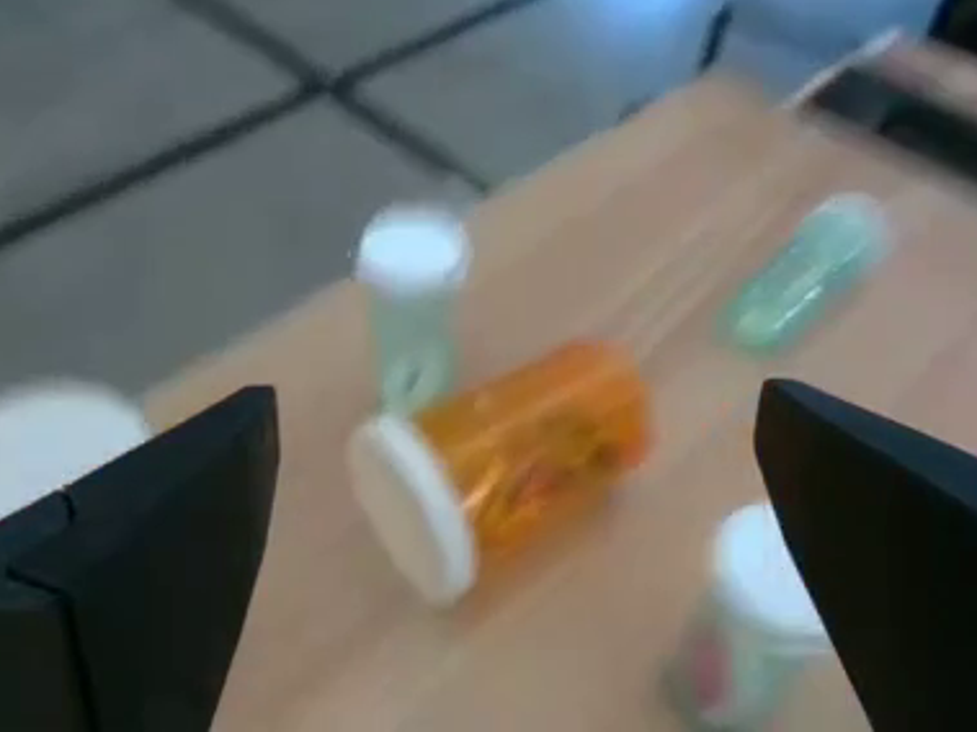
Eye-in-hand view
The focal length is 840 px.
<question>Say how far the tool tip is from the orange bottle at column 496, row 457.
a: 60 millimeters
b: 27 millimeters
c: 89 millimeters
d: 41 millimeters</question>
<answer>c</answer>
